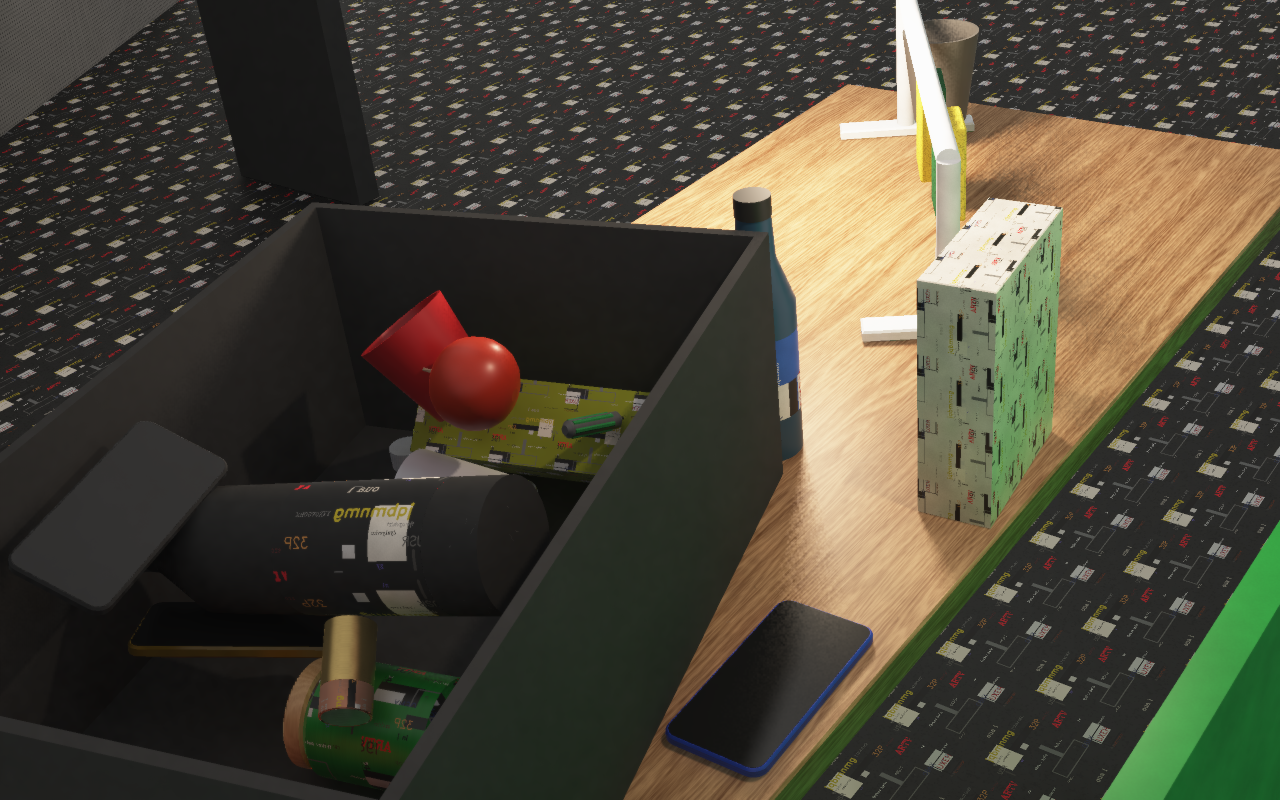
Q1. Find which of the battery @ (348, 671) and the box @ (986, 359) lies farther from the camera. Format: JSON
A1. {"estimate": "box"}

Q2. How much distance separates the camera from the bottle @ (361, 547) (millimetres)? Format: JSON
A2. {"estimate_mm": 933}

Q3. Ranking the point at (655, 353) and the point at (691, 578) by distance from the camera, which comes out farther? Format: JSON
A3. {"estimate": "point at (655, 353)"}

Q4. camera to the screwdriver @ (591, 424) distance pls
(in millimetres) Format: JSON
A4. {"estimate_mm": 1118}

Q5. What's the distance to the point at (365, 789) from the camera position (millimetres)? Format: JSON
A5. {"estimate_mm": 984}

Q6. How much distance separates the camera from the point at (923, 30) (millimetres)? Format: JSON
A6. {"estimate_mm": 1609}

